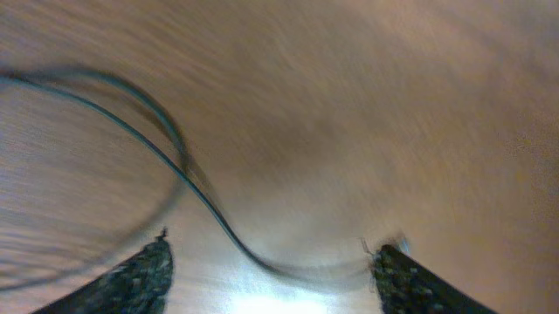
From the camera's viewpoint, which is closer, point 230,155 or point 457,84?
point 230,155

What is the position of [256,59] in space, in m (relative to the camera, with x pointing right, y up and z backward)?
(-0.018, 0.074, -0.215)

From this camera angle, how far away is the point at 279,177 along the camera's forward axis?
23.8 cm

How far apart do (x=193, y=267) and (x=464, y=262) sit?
0.310m

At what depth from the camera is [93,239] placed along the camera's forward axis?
0.199m

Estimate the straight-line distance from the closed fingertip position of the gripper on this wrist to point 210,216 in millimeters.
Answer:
140

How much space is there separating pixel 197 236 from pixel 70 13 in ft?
0.565

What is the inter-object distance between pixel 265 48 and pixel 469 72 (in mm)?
216

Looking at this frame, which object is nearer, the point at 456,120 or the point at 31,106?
the point at 31,106

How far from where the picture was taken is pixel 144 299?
0.080 m

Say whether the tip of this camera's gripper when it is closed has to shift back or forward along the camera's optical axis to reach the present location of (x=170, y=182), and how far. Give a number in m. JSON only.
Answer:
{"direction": "forward", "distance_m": 0.114}

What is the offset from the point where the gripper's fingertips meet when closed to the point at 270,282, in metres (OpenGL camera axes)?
(-0.008, -0.077, -0.157)

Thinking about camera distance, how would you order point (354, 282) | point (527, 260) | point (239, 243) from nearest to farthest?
point (239, 243) → point (354, 282) → point (527, 260)

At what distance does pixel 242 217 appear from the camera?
0.764 ft

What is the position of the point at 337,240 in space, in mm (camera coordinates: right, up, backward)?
(54, -78, -268)

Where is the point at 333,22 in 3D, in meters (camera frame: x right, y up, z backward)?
(0.043, 0.110, -0.229)

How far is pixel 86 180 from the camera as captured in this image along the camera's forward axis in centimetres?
19.2

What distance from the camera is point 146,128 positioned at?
0.650 ft

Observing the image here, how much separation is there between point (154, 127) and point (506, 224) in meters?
0.413

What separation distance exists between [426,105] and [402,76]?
4.1 cm

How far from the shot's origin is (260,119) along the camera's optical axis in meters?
0.224

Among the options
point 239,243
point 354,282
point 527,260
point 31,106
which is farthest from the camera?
point 527,260

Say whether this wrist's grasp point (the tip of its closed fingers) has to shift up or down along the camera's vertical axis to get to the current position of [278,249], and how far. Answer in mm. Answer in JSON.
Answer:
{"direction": "down", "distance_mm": 47}

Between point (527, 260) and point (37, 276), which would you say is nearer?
point (37, 276)

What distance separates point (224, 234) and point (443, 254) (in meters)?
0.252

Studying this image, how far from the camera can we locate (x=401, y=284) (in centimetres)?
8.3

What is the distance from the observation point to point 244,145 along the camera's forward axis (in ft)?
0.732
